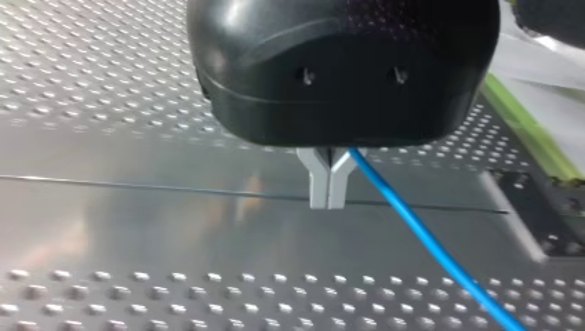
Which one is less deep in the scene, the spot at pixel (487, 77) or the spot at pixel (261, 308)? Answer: spot at pixel (261, 308)
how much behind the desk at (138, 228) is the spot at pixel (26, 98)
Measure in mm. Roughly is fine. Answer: 56
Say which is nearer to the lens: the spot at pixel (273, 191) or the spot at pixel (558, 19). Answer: spot at pixel (273, 191)
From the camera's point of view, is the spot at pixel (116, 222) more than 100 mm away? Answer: yep
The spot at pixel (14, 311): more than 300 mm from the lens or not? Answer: nope
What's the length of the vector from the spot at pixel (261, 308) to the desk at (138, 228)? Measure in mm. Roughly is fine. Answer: 90
